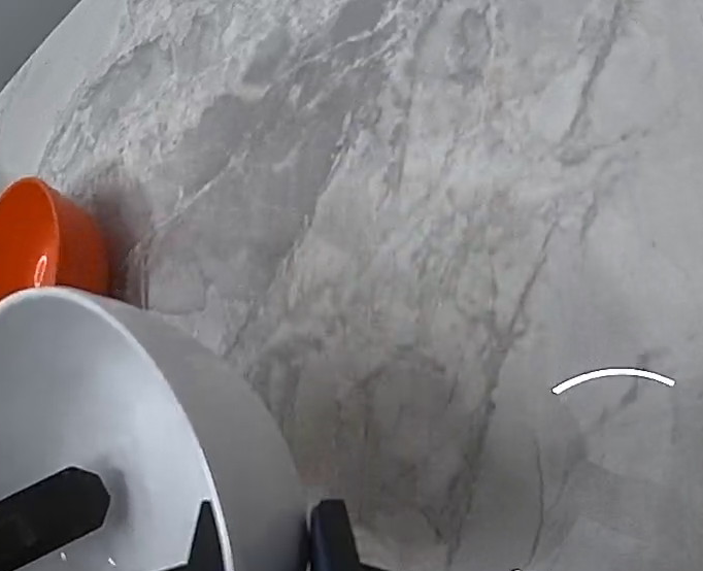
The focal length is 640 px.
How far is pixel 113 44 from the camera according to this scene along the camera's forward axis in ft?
1.19

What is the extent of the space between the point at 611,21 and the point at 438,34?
0.07 metres

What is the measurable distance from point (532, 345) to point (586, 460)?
1.52 inches

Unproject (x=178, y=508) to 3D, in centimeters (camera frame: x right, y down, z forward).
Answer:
(-4.4, 5.7, 15.1)

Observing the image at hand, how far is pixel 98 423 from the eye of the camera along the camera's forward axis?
0.15m

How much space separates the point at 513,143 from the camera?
0.20 m

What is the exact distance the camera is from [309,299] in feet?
0.79

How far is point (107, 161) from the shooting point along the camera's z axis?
340 mm

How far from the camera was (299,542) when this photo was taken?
0.12m

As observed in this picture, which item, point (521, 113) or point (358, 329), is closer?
point (521, 113)

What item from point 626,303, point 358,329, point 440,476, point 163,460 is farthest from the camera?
point 358,329

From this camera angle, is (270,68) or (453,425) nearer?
(453,425)

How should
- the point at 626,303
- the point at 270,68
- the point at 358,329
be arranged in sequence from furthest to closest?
the point at 270,68, the point at 358,329, the point at 626,303

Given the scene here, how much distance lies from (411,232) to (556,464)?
0.09 m

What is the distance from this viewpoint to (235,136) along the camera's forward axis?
28.1 cm

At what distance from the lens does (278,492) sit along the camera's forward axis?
114mm

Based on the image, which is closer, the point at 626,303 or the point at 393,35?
the point at 626,303

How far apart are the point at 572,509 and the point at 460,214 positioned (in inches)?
4.01

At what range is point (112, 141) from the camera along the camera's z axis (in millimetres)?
340

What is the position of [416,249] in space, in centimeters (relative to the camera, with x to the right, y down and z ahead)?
(2.3, -1.2, 21.9)

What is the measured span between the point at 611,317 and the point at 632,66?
8.3 cm

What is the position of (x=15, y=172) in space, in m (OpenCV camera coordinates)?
(-0.244, -0.090, 0.416)
